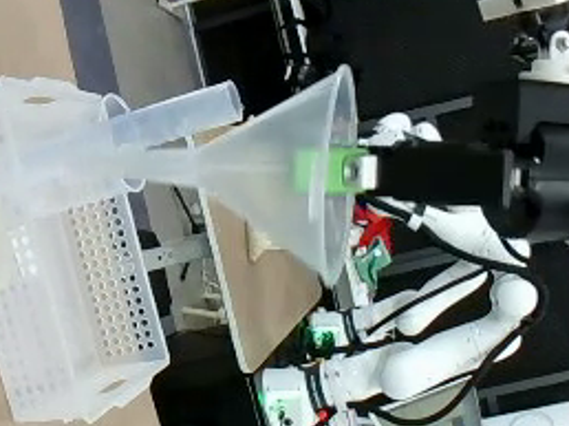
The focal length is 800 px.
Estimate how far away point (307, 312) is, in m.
2.535
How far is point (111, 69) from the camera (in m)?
3.415
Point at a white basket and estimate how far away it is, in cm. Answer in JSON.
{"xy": [87, 243], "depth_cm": 85.1}
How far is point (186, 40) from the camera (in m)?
4.688
